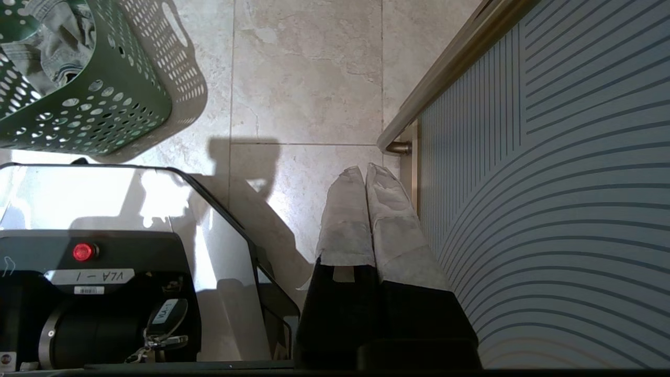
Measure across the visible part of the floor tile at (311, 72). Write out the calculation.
Physical size ≈ 32.1 cm
Opposite edges: (234, 72), (380, 72)
Size in pixels = 380 − 234 = 146 px
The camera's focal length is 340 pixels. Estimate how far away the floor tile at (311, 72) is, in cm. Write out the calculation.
Distance from the camera = focal length × physical size / size in pixels = 340 × 32.1 / 146 = 74.8 cm
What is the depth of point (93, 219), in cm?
46.0
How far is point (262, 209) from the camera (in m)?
0.718
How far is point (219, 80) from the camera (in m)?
0.728
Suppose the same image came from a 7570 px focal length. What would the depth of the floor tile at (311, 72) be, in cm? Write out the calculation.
Distance from the camera = focal length × physical size / size in pixels = 7570 × 32.1 / 146 = 1664.4 cm
